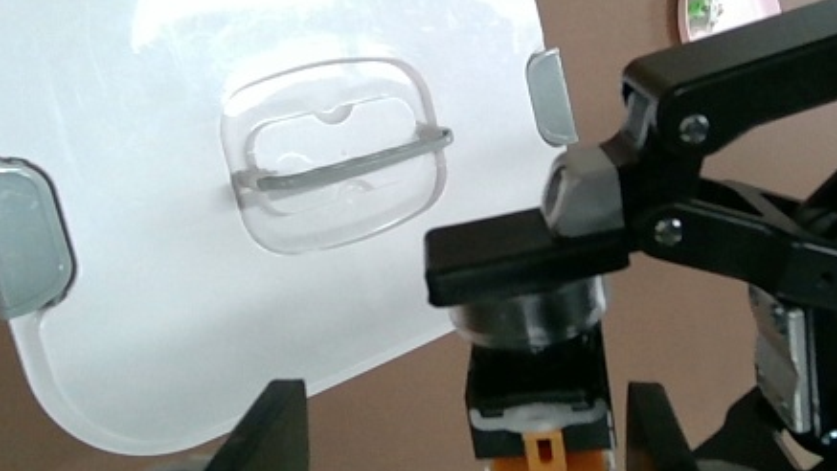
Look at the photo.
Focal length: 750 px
> Relative to the claw's center line in the wrist camera, how far up or down is the box near [180, 112]?
Options: up by 7 centimeters | down by 7 centimeters
up by 7 centimeters
> I need to line up with the box near [180, 112]. How far sideways?
Options: left by 15 centimeters | right by 15 centimeters
left by 15 centimeters
> How far are you from the switch near [544, 447]? Measure from the fingertips. [centimetres] Round it.
2 centimeters
